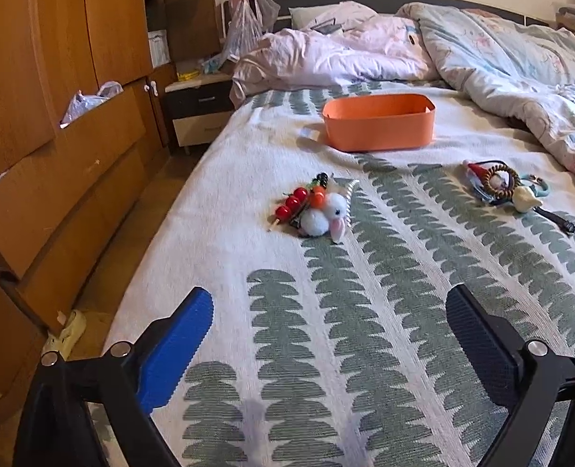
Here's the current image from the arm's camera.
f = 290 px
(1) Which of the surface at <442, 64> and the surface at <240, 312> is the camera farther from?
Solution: surface at <442, 64>
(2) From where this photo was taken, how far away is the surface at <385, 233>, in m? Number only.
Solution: 0.312
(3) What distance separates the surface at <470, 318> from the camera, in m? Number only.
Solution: 0.084
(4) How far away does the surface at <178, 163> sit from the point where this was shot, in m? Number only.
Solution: 1.569
